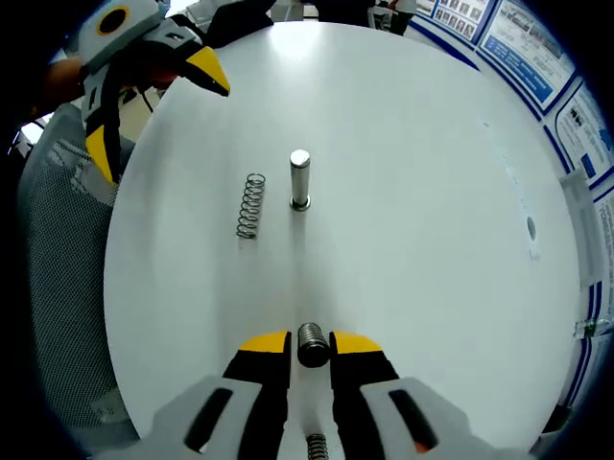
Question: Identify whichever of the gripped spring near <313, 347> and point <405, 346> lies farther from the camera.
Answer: Point <405, 346>.

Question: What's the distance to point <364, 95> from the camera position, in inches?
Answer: 8.2 in.

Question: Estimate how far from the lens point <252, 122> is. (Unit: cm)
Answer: 18.6 cm.

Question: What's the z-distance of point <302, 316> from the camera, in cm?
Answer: 13.6 cm.

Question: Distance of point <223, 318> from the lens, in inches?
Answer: 5.2 in.

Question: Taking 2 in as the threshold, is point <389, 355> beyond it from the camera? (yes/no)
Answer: Yes.

